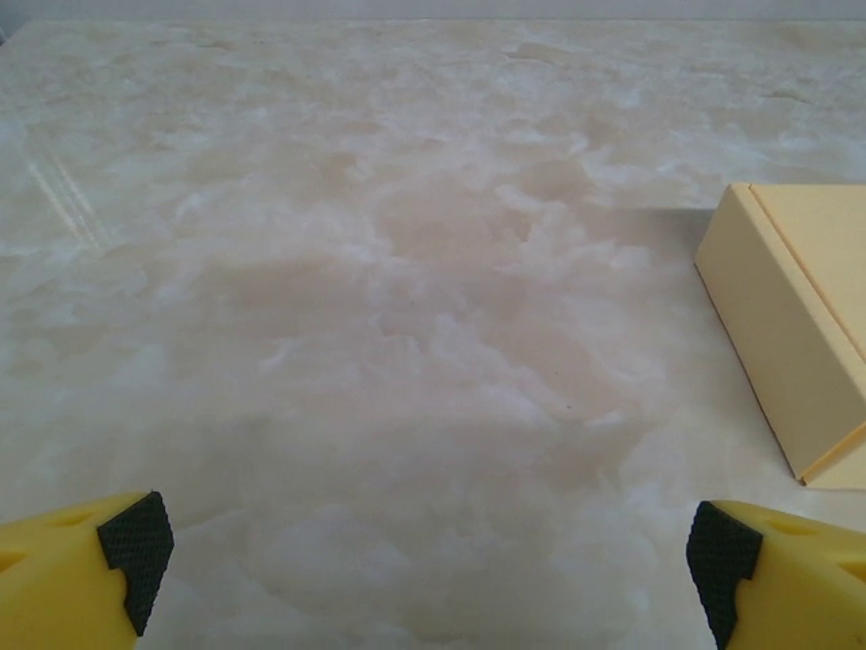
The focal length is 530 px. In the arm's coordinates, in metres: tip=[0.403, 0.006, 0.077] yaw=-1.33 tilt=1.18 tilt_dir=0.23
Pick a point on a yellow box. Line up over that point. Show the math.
Yellow box: pixel (780, 260)
Where the gripper would land: (418, 616)
Error right in the picture ~ 0.116 m
Error up in the picture ~ 0.095 m
Picture right, in the arm's axes = (cos(yaw), sin(yaw)) = (cos(-1.33), sin(-1.33)) = (0.238, -0.971)
Picture up, in the arm's axes = (-sin(yaw), cos(yaw)) = (0.971, 0.238)
Move = error right * picture right + error up * picture up = 0.116 * (0.238, -0.971) + 0.095 * (0.971, 0.238) = (0.120, -0.090) m
Target = tip + move = (0.403, 0.006) + (0.120, -0.090) = (0.523, -0.084) m
Distance to move = sqrt(0.120**2 + (-0.090)**2) = 0.150 m
Lined up already (within 0.02 m)? 0.150 >= 0.02, so no
